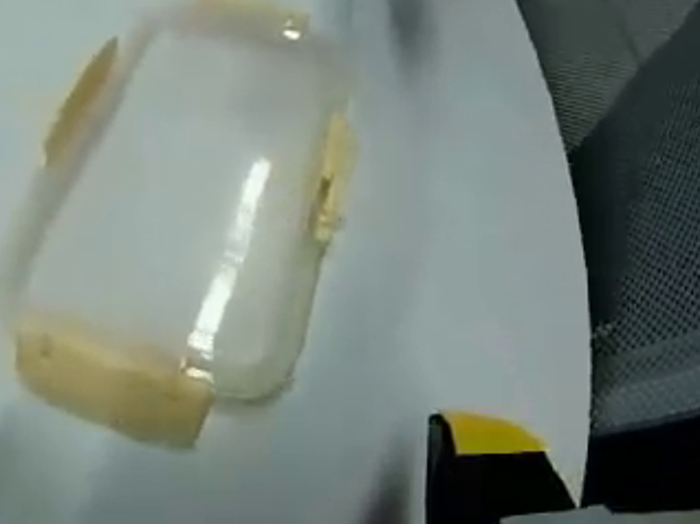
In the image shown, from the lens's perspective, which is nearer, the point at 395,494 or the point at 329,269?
the point at 395,494

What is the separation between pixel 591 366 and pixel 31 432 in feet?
0.74

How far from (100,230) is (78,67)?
93 mm

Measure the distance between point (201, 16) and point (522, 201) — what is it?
19.0cm

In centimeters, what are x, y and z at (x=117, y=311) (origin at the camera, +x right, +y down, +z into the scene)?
(-7.7, 1.8, 14.2)

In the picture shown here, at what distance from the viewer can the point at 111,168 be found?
16.3 centimetres

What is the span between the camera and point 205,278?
6.18 inches

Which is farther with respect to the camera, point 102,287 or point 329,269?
point 329,269

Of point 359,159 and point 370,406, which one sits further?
point 359,159

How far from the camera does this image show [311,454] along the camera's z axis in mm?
144

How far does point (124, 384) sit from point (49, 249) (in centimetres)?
6.0

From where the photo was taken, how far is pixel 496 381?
0.17 metres

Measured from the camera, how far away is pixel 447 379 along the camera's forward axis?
0.550 ft

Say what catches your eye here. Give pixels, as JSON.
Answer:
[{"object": "clear plastic container", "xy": [172, 188]}]

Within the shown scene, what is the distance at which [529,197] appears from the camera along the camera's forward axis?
21.8 cm

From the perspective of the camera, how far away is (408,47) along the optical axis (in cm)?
24.2

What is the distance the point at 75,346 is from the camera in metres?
0.13

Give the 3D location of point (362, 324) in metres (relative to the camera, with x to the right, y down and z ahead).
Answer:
(0.005, 0.022, 0.167)
